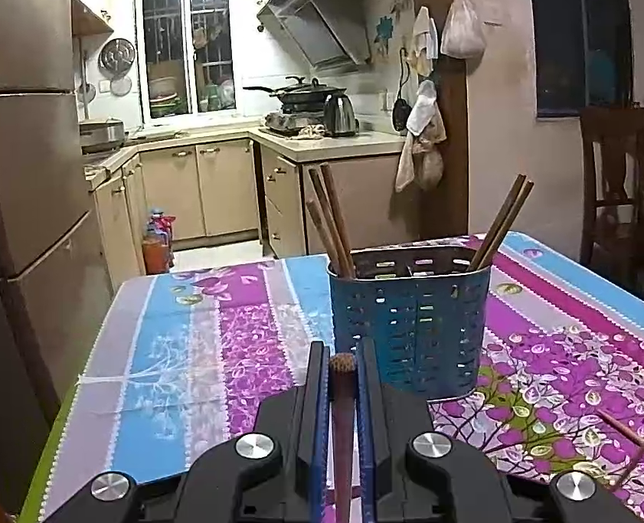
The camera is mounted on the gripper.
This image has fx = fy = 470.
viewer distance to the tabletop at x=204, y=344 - 59 centimeters.
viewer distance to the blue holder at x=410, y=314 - 42 centimeters.
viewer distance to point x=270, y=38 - 335 centimeters.
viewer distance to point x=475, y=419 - 42 centimeters.
